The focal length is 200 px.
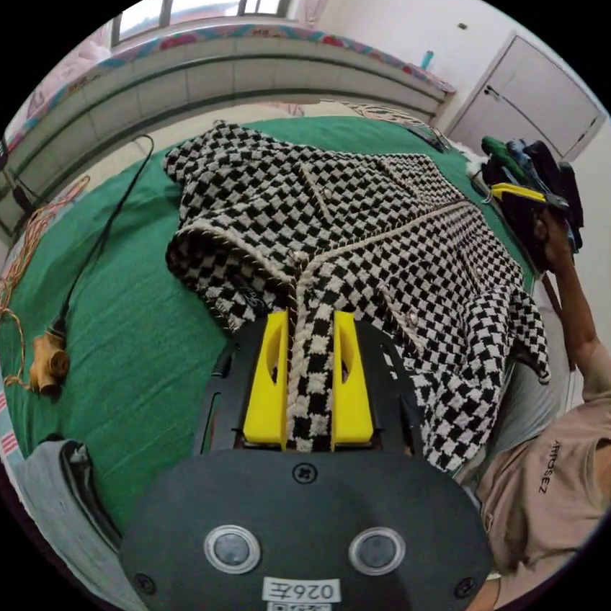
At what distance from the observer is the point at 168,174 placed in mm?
242

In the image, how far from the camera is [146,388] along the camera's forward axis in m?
0.173

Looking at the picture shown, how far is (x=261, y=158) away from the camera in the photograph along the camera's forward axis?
0.827 feet

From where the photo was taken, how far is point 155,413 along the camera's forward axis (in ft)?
0.545

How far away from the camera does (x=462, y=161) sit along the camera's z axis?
571mm

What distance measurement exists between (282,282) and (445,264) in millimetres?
284

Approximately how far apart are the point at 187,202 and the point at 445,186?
571mm

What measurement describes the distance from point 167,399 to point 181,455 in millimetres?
63

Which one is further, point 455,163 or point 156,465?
point 455,163

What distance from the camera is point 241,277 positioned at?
225mm

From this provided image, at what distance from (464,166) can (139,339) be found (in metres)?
1.088

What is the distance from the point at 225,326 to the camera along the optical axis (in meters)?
0.210

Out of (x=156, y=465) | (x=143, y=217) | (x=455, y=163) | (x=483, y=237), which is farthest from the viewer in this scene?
(x=455, y=163)

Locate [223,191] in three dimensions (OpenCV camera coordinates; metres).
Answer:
(-0.109, -0.151, 0.234)

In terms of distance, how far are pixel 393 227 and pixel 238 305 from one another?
0.846ft

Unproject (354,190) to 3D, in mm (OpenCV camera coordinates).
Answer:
(82, -197, 311)

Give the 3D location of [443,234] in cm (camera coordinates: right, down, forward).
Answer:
(25.7, -13.7, 31.7)

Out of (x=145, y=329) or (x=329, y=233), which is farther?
(x=329, y=233)

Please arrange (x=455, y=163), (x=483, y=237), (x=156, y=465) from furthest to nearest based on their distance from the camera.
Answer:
(x=455, y=163) > (x=483, y=237) > (x=156, y=465)

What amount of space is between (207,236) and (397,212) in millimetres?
298

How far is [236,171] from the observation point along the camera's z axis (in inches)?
9.25

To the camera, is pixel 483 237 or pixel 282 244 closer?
pixel 282 244

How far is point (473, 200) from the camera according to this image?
0.458m
